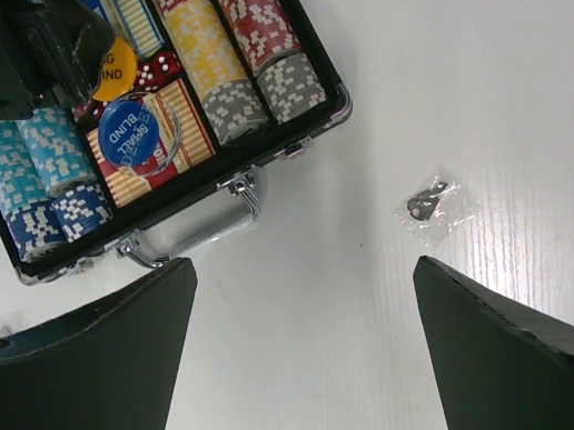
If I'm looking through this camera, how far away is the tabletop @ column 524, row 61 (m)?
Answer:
about 0.296 meters
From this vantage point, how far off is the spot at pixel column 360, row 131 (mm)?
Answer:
about 323 millimeters
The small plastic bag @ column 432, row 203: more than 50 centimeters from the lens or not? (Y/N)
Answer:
N
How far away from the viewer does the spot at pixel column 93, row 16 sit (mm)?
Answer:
about 266 millimeters
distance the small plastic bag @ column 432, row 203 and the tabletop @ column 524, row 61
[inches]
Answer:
about 4.6 inches
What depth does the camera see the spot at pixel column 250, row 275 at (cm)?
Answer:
about 34.4 centimeters
